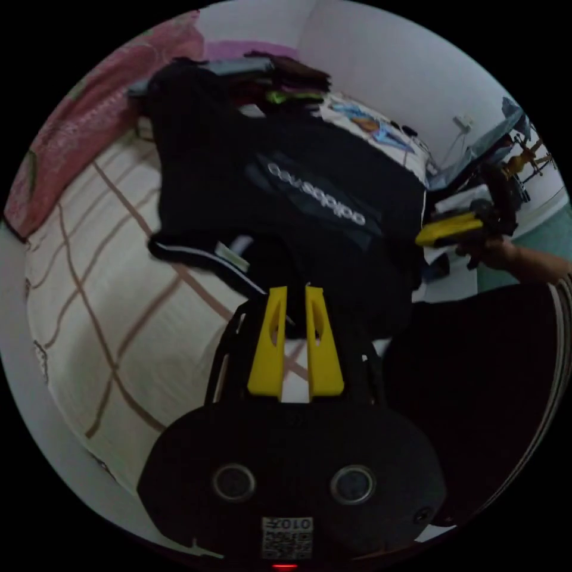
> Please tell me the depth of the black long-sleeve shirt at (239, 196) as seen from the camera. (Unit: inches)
Maybe 11.9 in.
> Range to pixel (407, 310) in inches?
Roughly 12.1 in from the viewpoint.
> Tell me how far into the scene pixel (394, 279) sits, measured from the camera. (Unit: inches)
Approximately 12.6 in.
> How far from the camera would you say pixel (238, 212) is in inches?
Its depth is about 11.5 in.
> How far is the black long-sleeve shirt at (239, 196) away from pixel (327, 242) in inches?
I'd say 7.9 in.
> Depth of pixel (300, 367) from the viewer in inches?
It's 10.4 in away.
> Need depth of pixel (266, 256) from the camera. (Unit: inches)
11.1 in or so.
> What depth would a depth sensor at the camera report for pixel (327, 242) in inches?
I'd say 12.2 in.
